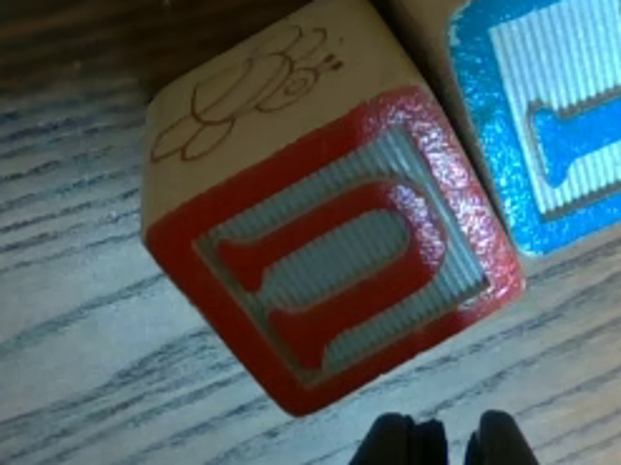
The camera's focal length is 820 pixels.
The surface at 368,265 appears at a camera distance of 80mm.
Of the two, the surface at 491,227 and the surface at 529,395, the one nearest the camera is the surface at 491,227.
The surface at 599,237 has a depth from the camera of 122mm.
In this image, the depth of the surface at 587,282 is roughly 127mm.
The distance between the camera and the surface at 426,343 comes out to 86mm.
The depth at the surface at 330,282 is 80mm.
